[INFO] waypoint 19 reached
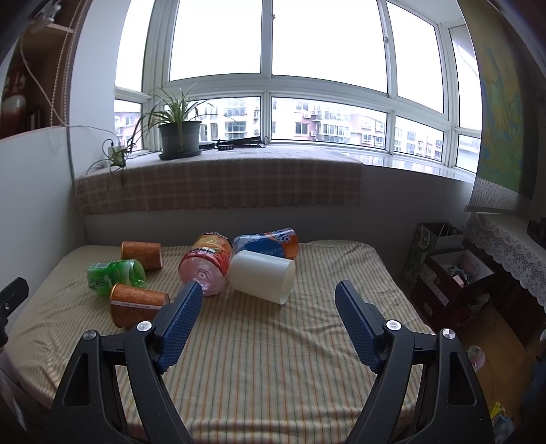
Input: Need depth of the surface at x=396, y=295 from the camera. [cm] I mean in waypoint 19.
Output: 32.7cm
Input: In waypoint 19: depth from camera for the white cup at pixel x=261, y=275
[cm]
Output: 30.8cm
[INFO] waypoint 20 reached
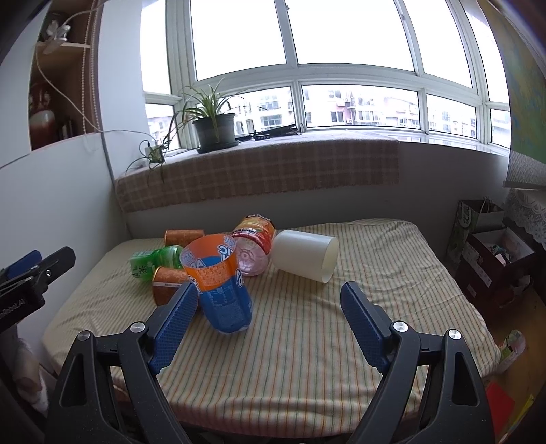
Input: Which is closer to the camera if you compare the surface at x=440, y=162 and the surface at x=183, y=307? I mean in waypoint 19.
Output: the surface at x=183, y=307
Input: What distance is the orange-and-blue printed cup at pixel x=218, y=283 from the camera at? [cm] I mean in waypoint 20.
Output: 21.1cm
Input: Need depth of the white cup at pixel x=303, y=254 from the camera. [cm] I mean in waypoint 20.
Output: 30.8cm
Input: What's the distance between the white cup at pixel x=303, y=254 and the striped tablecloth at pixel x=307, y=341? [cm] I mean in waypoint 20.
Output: 12.7cm
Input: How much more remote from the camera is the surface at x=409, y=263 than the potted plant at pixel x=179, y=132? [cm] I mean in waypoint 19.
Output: 19.5cm
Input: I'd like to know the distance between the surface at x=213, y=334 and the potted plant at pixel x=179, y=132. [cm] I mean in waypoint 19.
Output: 50.2cm
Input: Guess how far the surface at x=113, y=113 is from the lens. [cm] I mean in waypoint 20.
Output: 55.0cm
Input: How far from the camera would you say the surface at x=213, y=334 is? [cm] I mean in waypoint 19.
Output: 27.0cm
